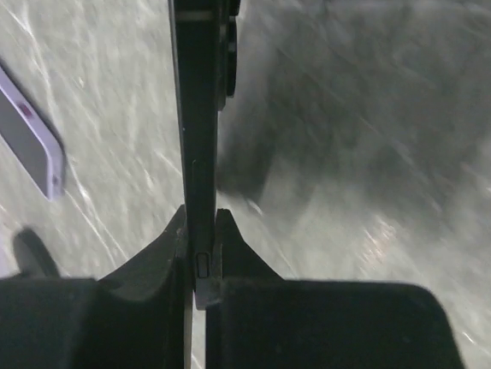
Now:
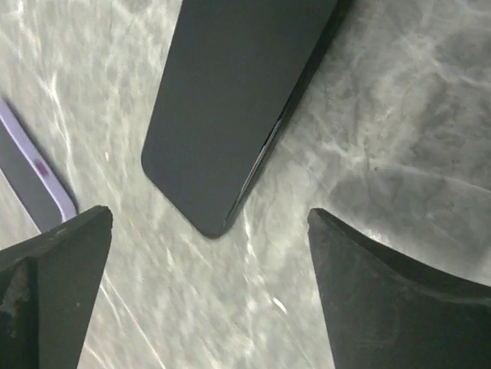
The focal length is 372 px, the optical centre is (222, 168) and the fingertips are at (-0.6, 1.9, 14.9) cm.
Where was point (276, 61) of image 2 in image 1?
out of view
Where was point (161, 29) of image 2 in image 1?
out of view
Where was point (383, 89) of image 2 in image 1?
out of view
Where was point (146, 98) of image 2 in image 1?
[108, 4]
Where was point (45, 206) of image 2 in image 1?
[32, 148]
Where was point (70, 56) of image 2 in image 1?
out of view
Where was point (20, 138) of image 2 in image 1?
[3, 82]
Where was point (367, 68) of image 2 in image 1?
out of view
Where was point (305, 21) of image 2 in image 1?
out of view
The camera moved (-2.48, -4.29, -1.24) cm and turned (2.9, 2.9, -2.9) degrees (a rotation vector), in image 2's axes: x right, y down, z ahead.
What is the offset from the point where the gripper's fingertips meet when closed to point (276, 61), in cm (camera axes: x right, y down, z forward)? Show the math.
In image 1: out of view, so can't triangulate
Depth by eye ~ 15.1 cm
Right of the camera = (x - centre x) * depth / focal length = (276 - 222) * 15.1 / 372 = 2.2 cm
Down from the camera = (y - centre y) * depth / focal length = (61 - 168) * 15.1 / 372 = -4.3 cm
From the fingertips = (right, down, depth) - fingertips = (2.2, -4.3, 15.1) - (-0.6, 1.9, 14.9) = (2.8, -6.2, 0.2) cm
Is that point where the fingertips would close? no
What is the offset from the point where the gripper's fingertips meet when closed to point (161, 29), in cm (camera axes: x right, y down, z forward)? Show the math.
In image 1: out of view, so can't triangulate
Depth by eye ~ 19.5 cm
Right of the camera = (x - centre x) * depth / focal length = (161 - 222) * 19.5 / 372 = -3.2 cm
Down from the camera = (y - centre y) * depth / focal length = (29 - 168) * 19.5 / 372 = -7.3 cm
From the fingertips = (right, down, depth) - fingertips = (-3.2, -7.3, 19.5) - (-0.6, 1.9, 14.9) = (-2.6, -9.2, 4.6) cm
Is that point where the fingertips would close? no
